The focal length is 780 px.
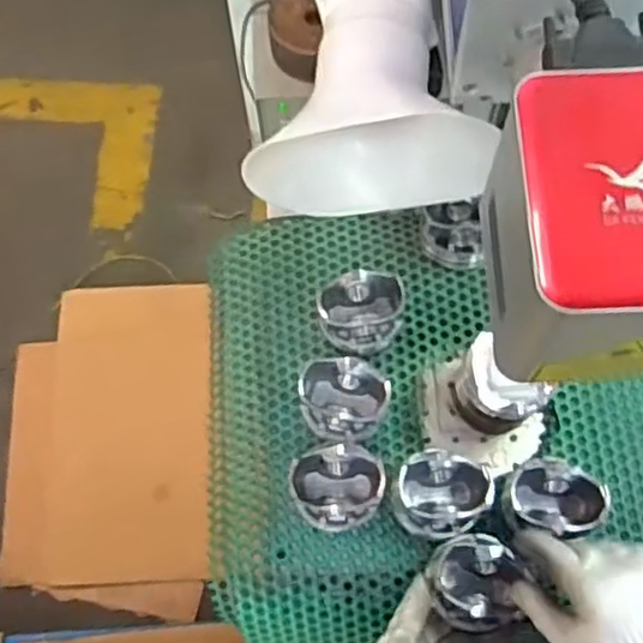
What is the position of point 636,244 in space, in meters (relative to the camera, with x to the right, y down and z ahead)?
(0.134, -0.032, 0.336)

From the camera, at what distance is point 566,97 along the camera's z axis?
0.350m

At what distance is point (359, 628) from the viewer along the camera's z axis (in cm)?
63.6

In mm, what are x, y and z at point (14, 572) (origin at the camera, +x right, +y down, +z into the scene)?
(-558, 461, 1385)

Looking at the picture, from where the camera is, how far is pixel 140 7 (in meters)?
2.459

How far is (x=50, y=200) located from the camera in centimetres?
213.0

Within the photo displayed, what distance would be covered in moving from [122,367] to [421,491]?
0.922 metres

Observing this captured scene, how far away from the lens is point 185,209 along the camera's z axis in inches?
70.10

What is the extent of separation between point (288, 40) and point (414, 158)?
0.161 m

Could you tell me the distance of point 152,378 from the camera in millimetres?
1456

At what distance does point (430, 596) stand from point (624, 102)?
38.6 cm

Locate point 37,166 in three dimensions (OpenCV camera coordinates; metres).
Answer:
(-0.759, -0.407, 2.111)

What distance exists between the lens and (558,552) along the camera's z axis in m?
0.541

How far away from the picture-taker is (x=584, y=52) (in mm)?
386

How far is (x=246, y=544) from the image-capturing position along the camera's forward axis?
0.643 metres
